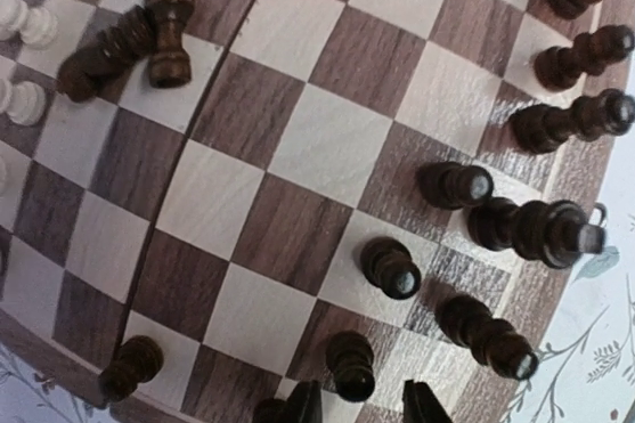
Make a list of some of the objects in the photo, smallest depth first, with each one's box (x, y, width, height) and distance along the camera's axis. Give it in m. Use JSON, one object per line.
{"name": "dark brown chess piece", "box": [469, 197, 136, 72], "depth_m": 0.078}
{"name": "dark brown chess piece", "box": [437, 295, 102, 86], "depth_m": 0.094}
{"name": "dark brown chess piece", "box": [56, 6, 99, 97], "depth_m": 0.098}
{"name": "dark brown chess piece", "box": [360, 237, 62, 63], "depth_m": 0.100}
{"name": "dark brown chess piece", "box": [98, 336, 66, 66], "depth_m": 0.103}
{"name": "dark brown chess piece", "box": [326, 331, 49, 71], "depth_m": 0.108}
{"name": "dark brown chess piece", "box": [418, 162, 76, 48], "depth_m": 0.112}

